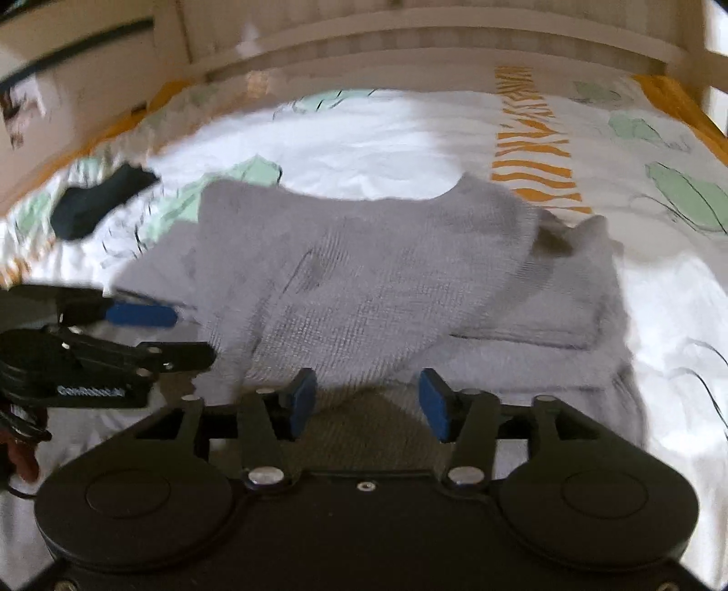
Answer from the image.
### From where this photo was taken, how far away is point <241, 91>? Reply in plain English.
The distance from the camera to point <241, 91> is 0.932 metres.

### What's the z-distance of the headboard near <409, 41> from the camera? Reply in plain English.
The headboard near <409, 41> appears at a camera distance of 0.791 metres.

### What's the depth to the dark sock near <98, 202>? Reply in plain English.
By my estimate, the dark sock near <98, 202> is 0.466 metres from the camera.

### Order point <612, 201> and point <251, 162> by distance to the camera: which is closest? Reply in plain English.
Looking at point <612, 201> and point <251, 162>, the camera sits closer to point <612, 201>.

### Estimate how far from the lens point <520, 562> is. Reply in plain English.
The estimated depth of point <520, 562> from the camera is 0.035 metres.

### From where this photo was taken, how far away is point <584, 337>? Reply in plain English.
Point <584, 337> appears at a camera distance of 0.153 metres.

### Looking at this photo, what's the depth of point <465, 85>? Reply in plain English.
The scene depth at point <465, 85> is 0.620 metres.

